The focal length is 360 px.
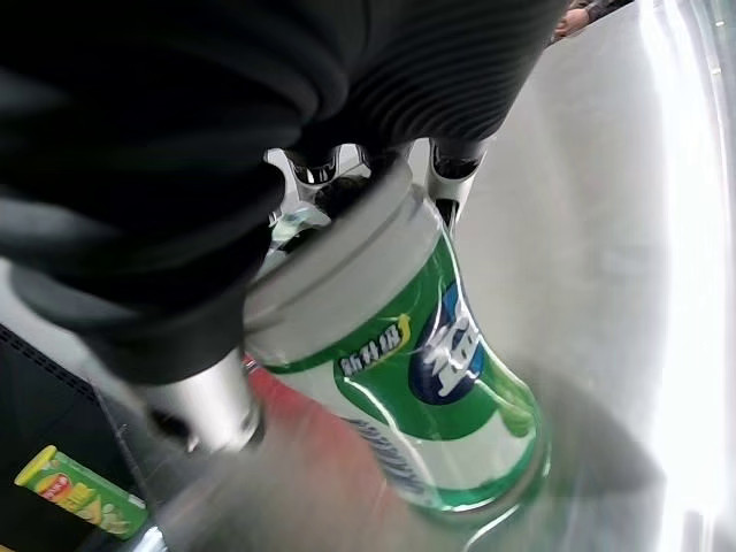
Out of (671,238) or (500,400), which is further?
(671,238)

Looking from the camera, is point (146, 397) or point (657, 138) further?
point (657, 138)

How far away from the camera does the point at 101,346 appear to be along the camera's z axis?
0.184 feet

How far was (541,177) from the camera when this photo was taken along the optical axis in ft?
0.709

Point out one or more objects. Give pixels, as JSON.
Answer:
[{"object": "small green-and-white container", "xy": [409, 368]}]

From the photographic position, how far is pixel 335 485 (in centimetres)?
14.1

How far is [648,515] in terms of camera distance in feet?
0.287

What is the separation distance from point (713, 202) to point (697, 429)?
9.7 cm

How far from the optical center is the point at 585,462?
103 mm

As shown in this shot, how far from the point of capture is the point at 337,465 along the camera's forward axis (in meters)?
0.147

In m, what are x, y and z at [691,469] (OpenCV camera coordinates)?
(0.084, 0.043, 0.089)

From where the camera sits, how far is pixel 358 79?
2.29 inches

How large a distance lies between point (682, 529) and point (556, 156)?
8.03 inches

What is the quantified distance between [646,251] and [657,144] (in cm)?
7.9

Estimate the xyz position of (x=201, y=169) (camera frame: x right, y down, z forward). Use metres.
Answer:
(-0.020, -0.017, 0.048)

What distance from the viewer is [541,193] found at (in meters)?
0.205

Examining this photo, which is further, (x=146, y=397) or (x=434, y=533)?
(x=434, y=533)

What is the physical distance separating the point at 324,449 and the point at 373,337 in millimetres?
99
